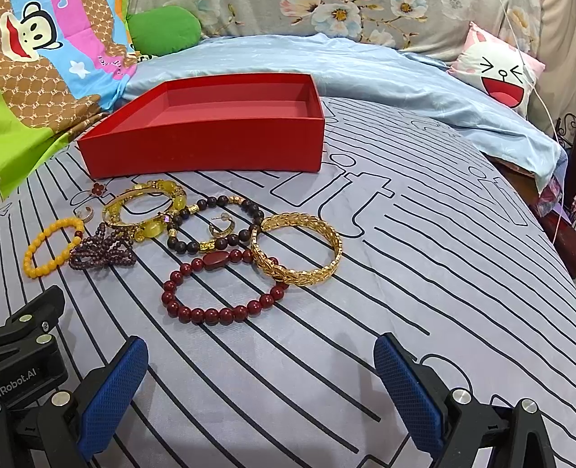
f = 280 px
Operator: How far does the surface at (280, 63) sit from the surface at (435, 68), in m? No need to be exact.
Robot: 0.81 m
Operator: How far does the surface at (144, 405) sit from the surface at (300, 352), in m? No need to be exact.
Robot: 0.08 m
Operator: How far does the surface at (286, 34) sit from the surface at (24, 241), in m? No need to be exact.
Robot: 1.30 m
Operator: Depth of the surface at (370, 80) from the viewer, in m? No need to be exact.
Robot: 0.50 m
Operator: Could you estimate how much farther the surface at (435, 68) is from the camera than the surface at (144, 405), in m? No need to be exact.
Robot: 0.82 m
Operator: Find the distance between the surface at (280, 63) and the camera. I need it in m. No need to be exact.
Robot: 0.55 m
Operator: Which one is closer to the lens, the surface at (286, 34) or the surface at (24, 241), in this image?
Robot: the surface at (24, 241)
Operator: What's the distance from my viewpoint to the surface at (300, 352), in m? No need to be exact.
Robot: 0.13 m
